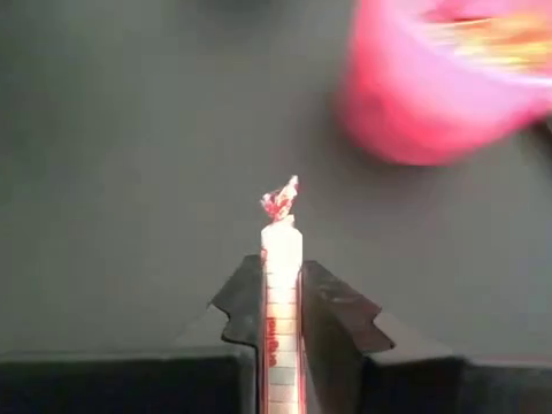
1. Tell me the distance between the camera and the pink bucket near <447, 81>. I need it in millimeters. Tell me briefly.
Approximately 198 mm.
2. Not the pixel distance, the real one: how far is the spot at pixel <497, 114> from the pink bucket near <447, 81> in millimeters? Answer in a sentence.
I'd say 36 mm.
3. The pale stick near <281, 265> or the spot at pixel <217, 182>, which one's closer? Tell me briefly.
The pale stick near <281, 265>, by the look of it.
4. Estimate the camera's range to the spot at pixel <523, 71>. I need it in millimeters. Tell me briefly.
Roughly 247 mm.
5. Of the spot at pixel <453, 176> and the spot at pixel <497, 114>, which is a longer way from the camera? Tell me briefly.
The spot at pixel <453, 176>, I'd say.
6. Please determine how far apart the spot at pixel <453, 176> and the pale stick near <281, 265> are. I need it in millimeters. Tell me briefly.
Around 234 mm.
